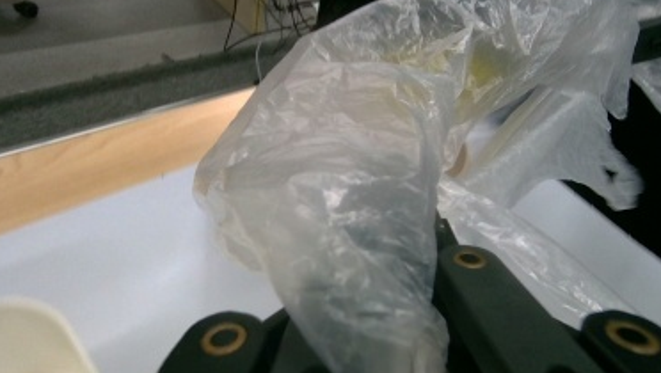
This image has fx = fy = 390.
What is the range offset of the point at (x=208, y=125) behind the point at (x=649, y=39), in millimetres? Just the number. 214
Can you tell how far the point at (x=77, y=71) is from the camera, in millimetres? Just the number. 1225
Which of the point at (x=656, y=286) or the point at (x=251, y=16) is the shorter distance from the camera? point at (x=656, y=286)
please estimate depth for the point at (x=173, y=64)
Measure in millimetres. Just the number. 1351
So how far away from us is the point at (x=75, y=111) in this picture, in millimetres? Just the number. 1134
What is the true 3D distance from the point at (x=75, y=111) to the point at (x=208, y=125), in millimetres? Just the number. 949
